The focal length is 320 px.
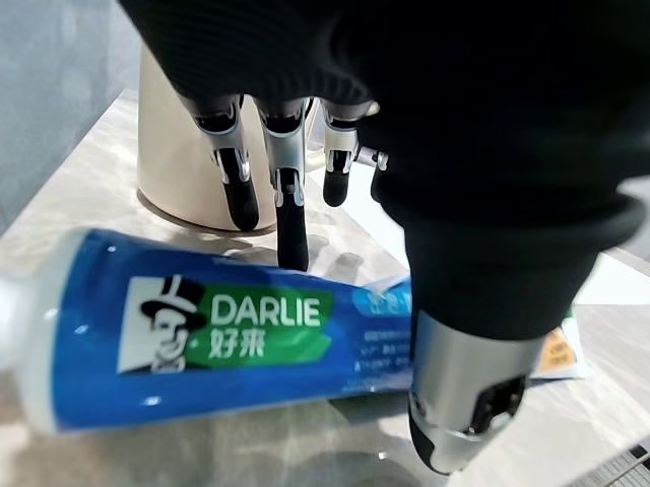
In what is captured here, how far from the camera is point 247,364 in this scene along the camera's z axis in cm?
9.2

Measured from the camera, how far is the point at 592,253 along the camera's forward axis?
0.174 ft

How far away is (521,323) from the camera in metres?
0.06

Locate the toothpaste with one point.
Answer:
(233, 335)

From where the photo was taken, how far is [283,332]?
0.315ft

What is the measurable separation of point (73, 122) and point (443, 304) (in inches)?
20.70

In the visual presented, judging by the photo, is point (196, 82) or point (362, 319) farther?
point (362, 319)

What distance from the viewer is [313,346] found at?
10.2 centimetres

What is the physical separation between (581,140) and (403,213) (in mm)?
28

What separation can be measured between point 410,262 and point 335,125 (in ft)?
0.29

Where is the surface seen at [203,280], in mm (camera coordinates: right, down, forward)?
(-36, 5, 90)

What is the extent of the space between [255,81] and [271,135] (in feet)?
0.24

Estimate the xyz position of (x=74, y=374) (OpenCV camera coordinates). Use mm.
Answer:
(-59, 26, 73)

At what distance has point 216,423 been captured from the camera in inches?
4.20

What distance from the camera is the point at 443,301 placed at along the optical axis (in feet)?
0.22

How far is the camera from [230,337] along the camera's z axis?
9.0 centimetres

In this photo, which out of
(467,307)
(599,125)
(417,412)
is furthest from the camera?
(417,412)

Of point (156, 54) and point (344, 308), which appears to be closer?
point (156, 54)
